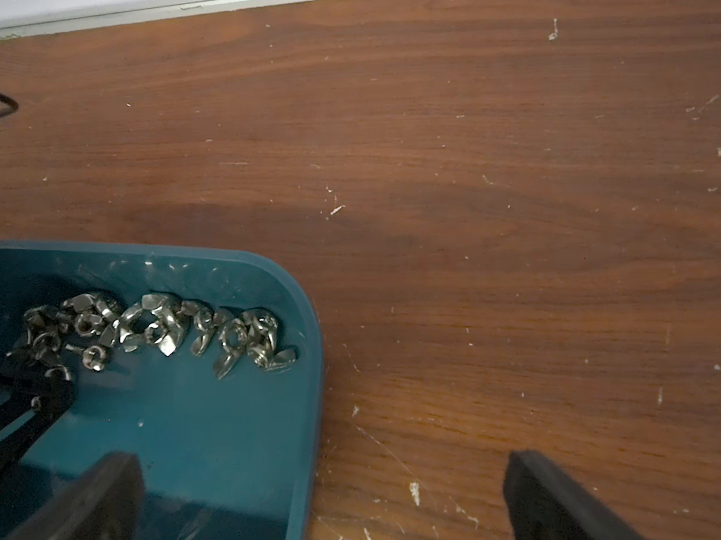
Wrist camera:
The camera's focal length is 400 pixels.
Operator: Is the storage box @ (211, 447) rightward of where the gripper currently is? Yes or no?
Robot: No.
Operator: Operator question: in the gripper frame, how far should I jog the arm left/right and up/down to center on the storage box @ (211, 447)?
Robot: 5.5 cm left / 10.8 cm down.
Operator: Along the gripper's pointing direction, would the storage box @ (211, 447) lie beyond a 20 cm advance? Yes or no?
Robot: No.
